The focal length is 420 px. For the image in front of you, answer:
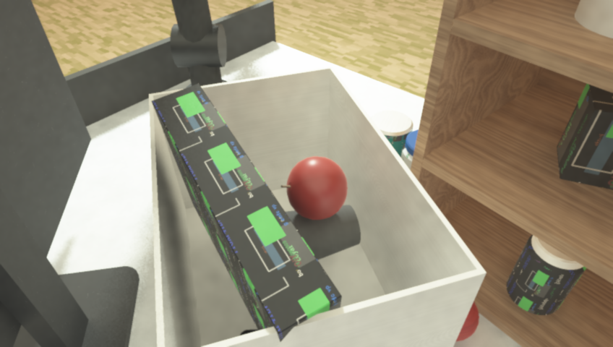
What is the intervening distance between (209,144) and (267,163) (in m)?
0.281

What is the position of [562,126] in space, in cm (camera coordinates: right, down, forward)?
(33.9, -6.3, 55.9)

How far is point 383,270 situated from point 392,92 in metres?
0.539

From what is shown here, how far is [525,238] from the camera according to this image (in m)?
0.633

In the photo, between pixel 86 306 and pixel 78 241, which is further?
pixel 78 241

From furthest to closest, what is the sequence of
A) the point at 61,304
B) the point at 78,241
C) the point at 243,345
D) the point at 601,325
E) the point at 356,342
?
the point at 78,241, the point at 601,325, the point at 61,304, the point at 356,342, the point at 243,345

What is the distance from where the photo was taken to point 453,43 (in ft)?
1.390

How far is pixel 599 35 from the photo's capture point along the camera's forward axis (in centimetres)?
37.0

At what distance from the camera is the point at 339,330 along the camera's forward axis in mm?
334

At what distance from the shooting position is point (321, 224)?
1.571 ft

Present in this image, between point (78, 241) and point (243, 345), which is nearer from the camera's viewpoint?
point (243, 345)

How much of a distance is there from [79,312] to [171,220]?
178 millimetres

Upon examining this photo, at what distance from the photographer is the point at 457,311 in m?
0.377

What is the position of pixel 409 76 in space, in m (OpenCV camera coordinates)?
(0.606, -0.572, 2.483)

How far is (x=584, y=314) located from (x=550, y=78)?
1.094 ft

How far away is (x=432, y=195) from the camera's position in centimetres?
59.6

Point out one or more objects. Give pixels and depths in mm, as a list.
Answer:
- jar (542, 277): 494 mm
- box (243, 217): 362 mm

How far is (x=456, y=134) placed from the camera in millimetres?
543
